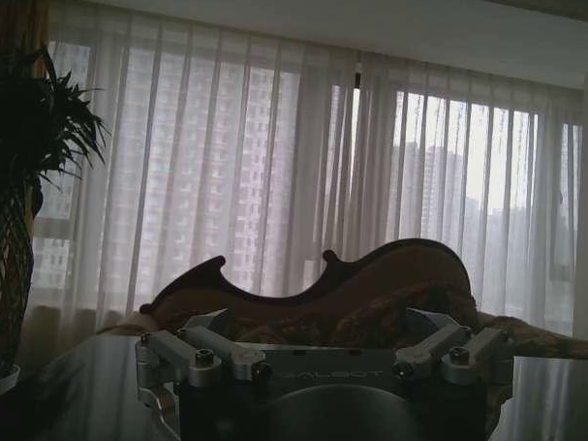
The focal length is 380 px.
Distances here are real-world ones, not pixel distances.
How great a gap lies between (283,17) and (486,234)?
6.405 feet

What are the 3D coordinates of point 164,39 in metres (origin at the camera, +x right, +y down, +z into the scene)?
(-0.807, -1.128, 2.386)

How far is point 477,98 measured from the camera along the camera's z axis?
272.5cm

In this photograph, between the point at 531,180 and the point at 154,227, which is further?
the point at 531,180

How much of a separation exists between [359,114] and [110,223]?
173.2 centimetres

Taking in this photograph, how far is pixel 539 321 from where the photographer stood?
268.1 centimetres

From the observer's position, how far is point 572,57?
217.5 centimetres

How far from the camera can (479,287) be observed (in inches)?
103.50

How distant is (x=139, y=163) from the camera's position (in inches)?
91.50

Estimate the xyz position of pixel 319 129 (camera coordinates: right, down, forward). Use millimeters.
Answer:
(165, -600, 2519)

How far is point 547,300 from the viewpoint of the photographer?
2.730m

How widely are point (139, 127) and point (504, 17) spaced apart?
207.5cm

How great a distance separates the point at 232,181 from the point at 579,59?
216.9cm

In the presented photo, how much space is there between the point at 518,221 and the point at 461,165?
59.4 cm

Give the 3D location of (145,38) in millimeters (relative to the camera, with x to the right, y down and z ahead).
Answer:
(-915, -1125, 2369)

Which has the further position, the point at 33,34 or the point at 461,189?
the point at 461,189

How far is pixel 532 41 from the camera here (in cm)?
205.1

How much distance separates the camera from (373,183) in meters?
2.572

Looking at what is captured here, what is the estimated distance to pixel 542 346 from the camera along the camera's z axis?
135.3 centimetres

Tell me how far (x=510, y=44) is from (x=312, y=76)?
116.1 cm

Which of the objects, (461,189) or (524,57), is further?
(461,189)
